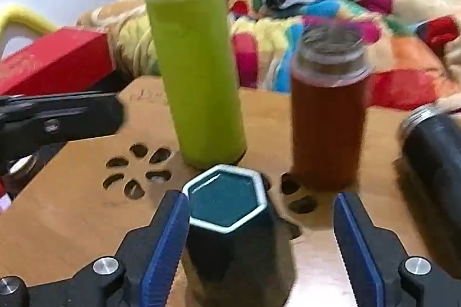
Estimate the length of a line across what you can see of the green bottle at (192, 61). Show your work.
Physical size ≈ 5.9 cm
Opposite edges: (159, 67), (232, 54)
Apparent size = √((232 - 159)² + (67 - 54)²) = 74 px
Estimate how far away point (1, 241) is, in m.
0.253
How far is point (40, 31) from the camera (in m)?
1.273
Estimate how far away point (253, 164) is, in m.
0.318
